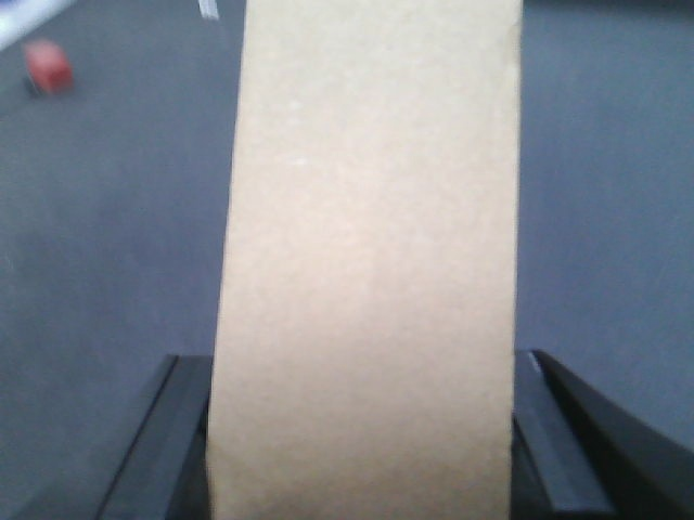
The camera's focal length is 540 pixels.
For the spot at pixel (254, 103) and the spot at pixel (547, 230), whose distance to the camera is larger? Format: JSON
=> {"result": "spot at pixel (547, 230)"}
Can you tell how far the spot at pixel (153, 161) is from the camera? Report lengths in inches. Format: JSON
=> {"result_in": 23.9}
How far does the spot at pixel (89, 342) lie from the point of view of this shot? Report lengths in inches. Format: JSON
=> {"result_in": 17.4}
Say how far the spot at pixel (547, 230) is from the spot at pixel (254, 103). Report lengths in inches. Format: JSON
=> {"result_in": 18.5}
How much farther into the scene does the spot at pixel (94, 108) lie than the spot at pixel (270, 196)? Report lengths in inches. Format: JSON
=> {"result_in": 23.6}
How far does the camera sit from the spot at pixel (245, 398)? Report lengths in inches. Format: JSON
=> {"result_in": 3.3}
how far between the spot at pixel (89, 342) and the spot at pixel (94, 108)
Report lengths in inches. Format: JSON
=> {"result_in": 14.4}
